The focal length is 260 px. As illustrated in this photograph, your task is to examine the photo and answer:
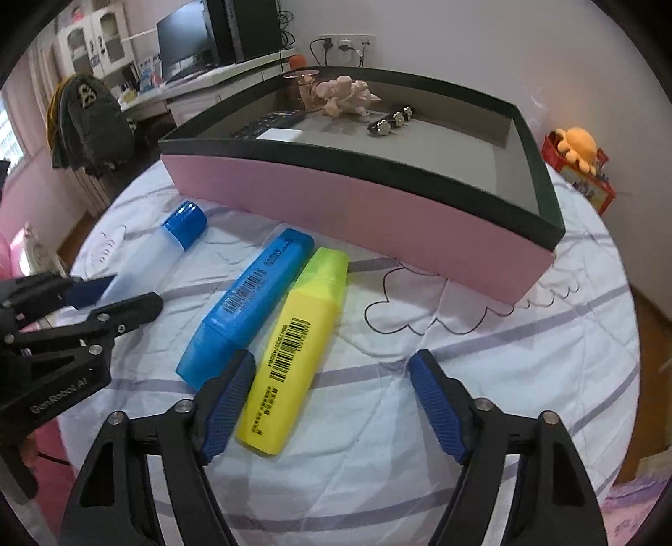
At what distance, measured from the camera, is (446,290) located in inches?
5.11

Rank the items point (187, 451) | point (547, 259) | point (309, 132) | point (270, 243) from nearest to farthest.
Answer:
point (187, 451) → point (547, 259) → point (270, 243) → point (309, 132)

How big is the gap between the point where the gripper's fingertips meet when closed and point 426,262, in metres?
0.071

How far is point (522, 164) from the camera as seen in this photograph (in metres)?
0.143

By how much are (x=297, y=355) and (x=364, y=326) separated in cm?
3.6

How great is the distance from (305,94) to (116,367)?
12.72 inches

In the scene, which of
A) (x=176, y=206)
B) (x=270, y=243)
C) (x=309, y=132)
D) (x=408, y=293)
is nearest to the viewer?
(x=408, y=293)

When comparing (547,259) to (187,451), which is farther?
(547,259)

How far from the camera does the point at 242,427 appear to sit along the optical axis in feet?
0.304

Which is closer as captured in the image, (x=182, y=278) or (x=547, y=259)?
(x=547, y=259)

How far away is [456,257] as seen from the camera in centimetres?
11.9

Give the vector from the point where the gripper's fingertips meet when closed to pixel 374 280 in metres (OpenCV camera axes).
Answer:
(0.022, -0.040, 0.007)

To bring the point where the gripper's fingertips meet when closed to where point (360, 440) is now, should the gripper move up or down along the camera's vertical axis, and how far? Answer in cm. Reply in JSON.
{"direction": "down", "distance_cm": 2.7}

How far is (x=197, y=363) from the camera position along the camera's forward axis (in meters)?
0.105

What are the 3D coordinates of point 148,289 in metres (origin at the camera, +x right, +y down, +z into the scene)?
(-0.119, 0.001, 0.138)

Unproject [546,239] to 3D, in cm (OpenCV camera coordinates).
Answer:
(9.3, -2.1, 8.3)

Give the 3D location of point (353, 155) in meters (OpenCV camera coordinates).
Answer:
(0.010, -0.059, 0.105)

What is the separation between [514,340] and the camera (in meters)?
0.110

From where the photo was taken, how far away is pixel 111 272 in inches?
5.98

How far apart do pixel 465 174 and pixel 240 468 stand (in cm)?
25.1

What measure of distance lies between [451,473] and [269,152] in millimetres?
179

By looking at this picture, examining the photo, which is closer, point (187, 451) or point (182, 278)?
point (187, 451)

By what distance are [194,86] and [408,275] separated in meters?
0.965

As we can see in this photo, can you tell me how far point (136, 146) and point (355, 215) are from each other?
1380mm

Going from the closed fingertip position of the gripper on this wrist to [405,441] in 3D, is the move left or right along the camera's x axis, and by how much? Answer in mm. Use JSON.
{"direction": "right", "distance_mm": 30}

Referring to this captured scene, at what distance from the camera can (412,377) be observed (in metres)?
0.105

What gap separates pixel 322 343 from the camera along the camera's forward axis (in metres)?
0.110
